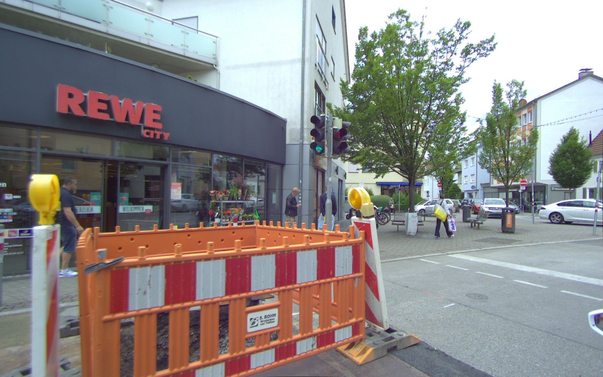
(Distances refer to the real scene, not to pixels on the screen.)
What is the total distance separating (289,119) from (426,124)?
522 cm

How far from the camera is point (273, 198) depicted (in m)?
12.6

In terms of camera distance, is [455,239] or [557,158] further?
[557,158]

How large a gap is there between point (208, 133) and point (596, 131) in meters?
40.8

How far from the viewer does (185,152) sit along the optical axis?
11.7 metres

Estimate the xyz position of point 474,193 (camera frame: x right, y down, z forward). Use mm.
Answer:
(29398, 436, 53199)

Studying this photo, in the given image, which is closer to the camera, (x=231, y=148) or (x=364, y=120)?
(x=231, y=148)

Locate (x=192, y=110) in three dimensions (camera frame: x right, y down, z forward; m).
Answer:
(-3.01, -2.10, 8.39)

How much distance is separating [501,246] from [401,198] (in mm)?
25912

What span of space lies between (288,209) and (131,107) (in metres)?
5.03

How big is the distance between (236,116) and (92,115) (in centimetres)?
401

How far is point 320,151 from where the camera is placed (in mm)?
7250

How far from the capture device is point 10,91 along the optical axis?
578cm

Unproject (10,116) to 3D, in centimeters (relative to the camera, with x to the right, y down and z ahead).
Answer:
(-548, -134, 578)

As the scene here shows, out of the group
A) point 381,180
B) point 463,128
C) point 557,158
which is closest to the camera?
point 463,128

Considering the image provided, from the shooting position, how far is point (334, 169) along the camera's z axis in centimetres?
1924

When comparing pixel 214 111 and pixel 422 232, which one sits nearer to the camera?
pixel 214 111

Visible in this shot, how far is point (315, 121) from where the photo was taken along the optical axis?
728 centimetres

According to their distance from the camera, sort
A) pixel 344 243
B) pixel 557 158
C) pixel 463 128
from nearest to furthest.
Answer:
pixel 344 243
pixel 463 128
pixel 557 158

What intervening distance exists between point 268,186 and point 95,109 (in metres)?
7.04

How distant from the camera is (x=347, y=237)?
1113 cm

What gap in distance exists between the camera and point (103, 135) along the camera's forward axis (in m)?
6.86

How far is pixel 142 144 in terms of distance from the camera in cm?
796
